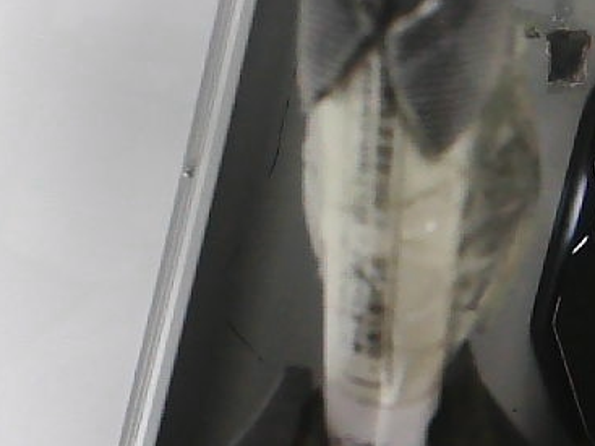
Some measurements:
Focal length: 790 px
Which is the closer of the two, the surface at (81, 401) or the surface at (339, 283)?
surface at (339, 283)
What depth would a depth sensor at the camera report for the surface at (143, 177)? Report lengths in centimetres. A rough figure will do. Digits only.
34
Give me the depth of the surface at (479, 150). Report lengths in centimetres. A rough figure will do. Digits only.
8
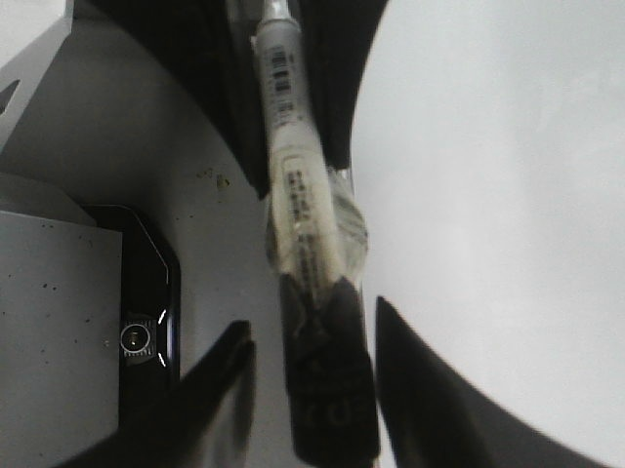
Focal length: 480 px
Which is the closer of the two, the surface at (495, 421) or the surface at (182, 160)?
surface at (495, 421)
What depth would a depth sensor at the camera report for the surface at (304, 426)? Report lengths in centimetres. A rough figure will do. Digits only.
10
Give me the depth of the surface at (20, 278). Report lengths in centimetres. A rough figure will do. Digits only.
57
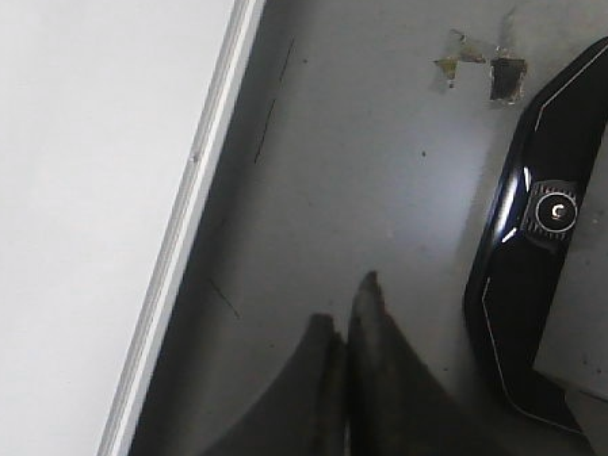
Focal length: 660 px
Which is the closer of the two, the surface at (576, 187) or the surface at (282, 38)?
surface at (576, 187)
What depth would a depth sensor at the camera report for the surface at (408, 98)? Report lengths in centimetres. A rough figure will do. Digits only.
98
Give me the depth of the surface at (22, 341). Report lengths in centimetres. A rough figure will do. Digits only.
31
